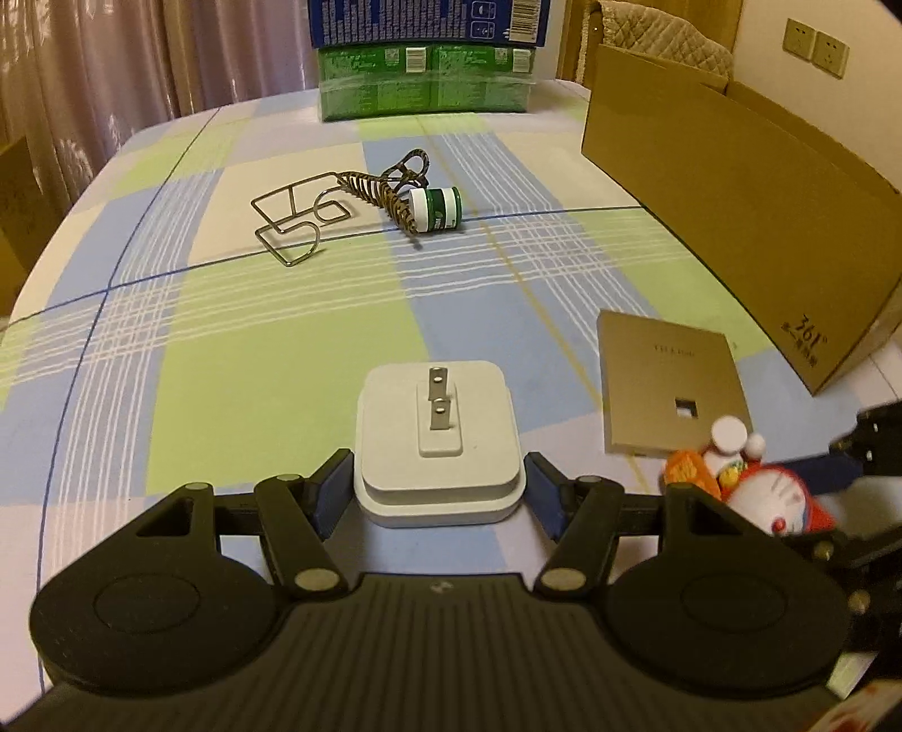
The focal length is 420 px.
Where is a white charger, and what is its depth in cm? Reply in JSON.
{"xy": [437, 453], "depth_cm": 14.0}
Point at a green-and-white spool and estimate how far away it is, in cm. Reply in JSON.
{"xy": [437, 206], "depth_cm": 26.8}
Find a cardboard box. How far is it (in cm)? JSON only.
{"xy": [790, 217], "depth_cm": 18.5}
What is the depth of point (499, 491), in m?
0.139
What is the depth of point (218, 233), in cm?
28.2
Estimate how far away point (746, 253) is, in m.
0.233
